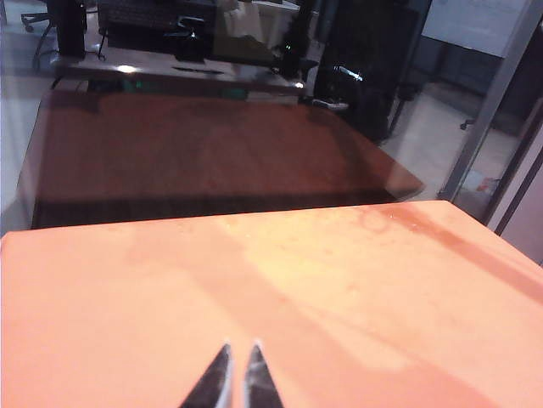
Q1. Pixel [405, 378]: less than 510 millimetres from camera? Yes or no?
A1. Yes.

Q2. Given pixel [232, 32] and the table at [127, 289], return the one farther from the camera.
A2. pixel [232, 32]

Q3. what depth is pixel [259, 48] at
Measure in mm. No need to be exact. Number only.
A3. 1226

